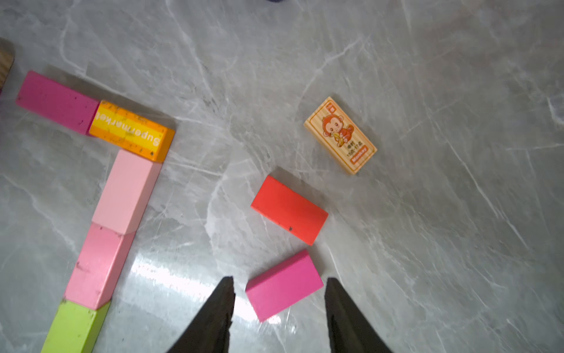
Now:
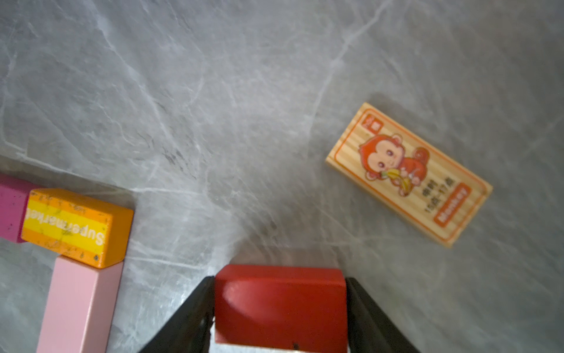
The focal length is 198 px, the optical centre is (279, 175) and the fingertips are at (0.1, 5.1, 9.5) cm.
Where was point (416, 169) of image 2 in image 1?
[347, 135]
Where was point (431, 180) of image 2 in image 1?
[352, 141]
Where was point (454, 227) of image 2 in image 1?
[358, 165]
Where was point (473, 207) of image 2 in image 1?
[367, 157]
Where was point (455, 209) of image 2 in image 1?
[360, 157]
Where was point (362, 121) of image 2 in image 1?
[326, 105]
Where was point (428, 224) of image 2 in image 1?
[347, 162]
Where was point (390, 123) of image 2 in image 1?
[339, 110]
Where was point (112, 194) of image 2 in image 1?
[158, 117]
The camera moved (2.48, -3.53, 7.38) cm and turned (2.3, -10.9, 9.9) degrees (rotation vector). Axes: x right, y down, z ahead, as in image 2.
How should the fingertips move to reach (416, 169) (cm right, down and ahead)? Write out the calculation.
Same point in image 1: (347, 135)
Lens distortion: small, but non-square pixels can throw off triangulation
Depth by eye ≈ 8.3 cm
Right of the camera = (x - centre x) * depth / focal length = (416 - 279) * 8.3 / 198 = 5.7 cm
Down from the camera = (y - centre y) * depth / focal length = (169 - 175) * 8.3 / 198 = -0.3 cm
Offset = (right, down, depth) - fingertips = (5.7, -0.3, 8.3) - (0.1, 5.1, 9.5) = (5.6, -5.4, -1.2) cm
Between the fingers? no
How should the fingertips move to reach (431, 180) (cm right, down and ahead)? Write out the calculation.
Same point in image 1: (352, 141)
Lens distortion: small, but non-square pixels can throw off triangulation
Depth by eye ≈ 8.2 cm
Right of the camera = (x - centre x) * depth / focal length = (431 - 279) * 8.2 / 198 = 6.3 cm
Down from the camera = (y - centre y) * depth / focal length = (180 - 175) * 8.2 / 198 = 0.2 cm
Offset = (right, down, depth) - fingertips = (6.3, 0.2, 8.2) - (0.1, 5.1, 9.5) = (6.2, -4.9, -1.3) cm
Between the fingers? no
